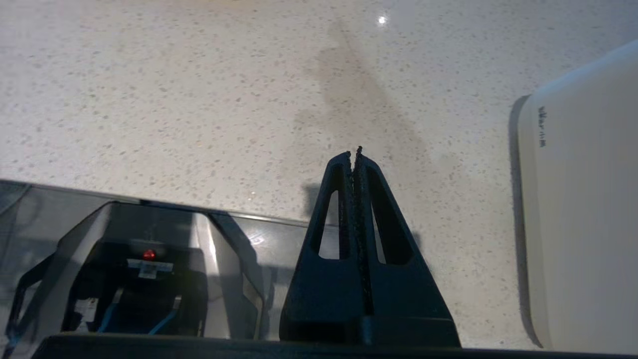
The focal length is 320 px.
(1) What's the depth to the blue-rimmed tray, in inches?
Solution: no blue-rimmed tray in this image
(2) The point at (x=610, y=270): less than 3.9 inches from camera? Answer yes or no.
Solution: no
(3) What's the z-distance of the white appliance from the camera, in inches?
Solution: 9.0 inches
